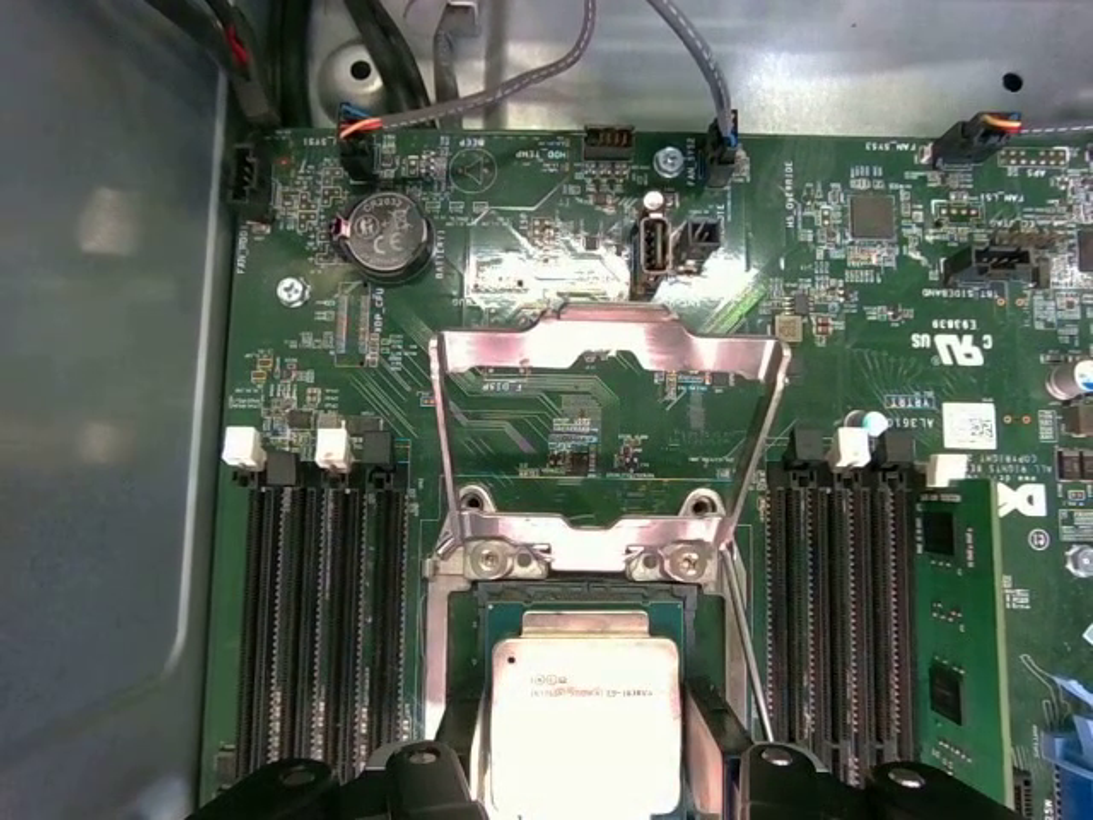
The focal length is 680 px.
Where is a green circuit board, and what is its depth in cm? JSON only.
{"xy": [841, 229], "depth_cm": 17.1}
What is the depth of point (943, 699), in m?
0.144
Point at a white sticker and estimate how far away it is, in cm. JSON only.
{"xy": [969, 427], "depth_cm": 16.6}
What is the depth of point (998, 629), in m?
0.129
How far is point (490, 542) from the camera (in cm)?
15.8
